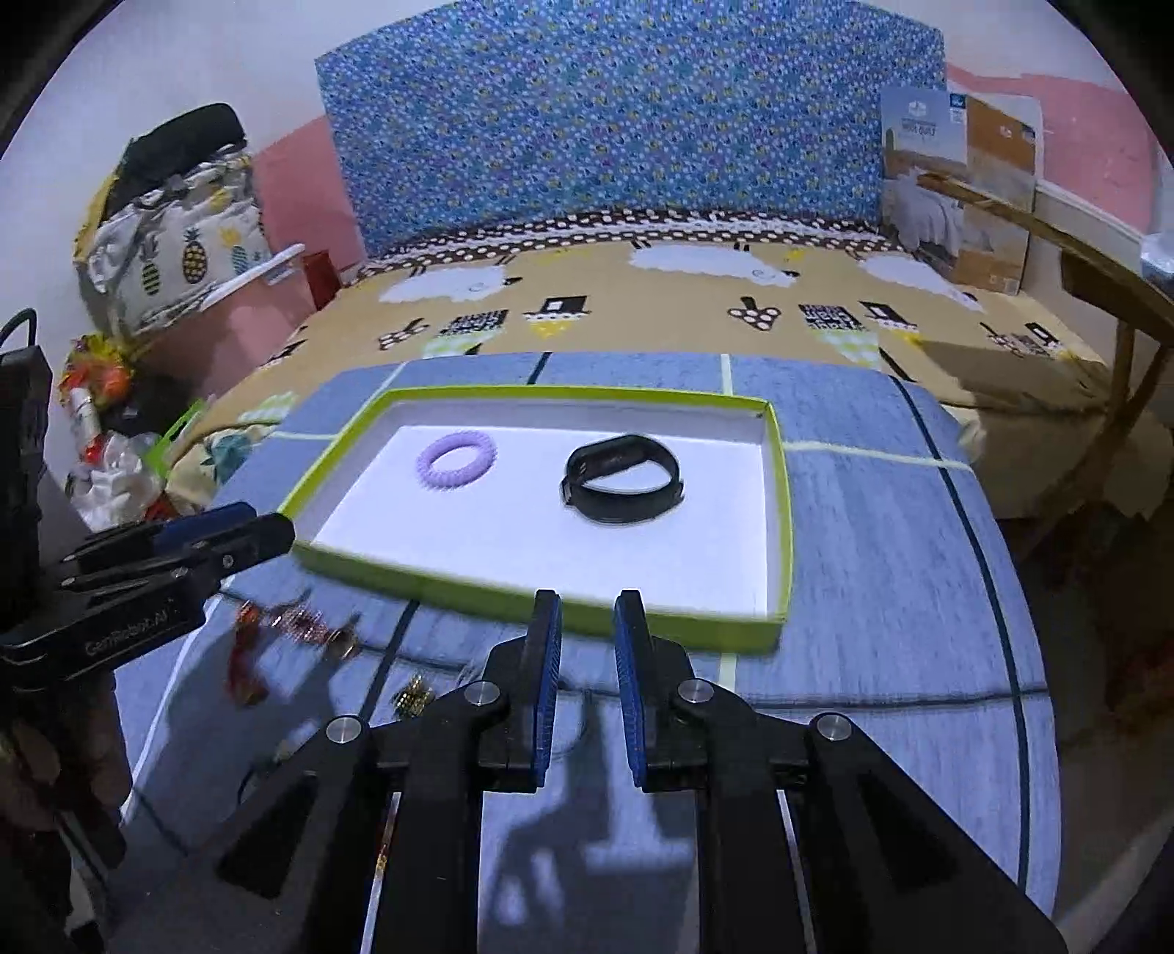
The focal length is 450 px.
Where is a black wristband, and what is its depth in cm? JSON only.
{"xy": [613, 455], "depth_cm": 26.1}
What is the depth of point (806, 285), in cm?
68.1
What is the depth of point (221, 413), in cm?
58.1
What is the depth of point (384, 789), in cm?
6.2
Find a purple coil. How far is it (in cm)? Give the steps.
Location: (434, 478)
Edges: (417, 474), (495, 446)
Size in the image = sqrt((495 - 417)**2 + (474 - 446)**2) = 83 px
Actual size ~ 5.4 cm
Distance from the camera = focal length * actual size / size in the image = 450 * 5.4 / 83 = 29.3 cm
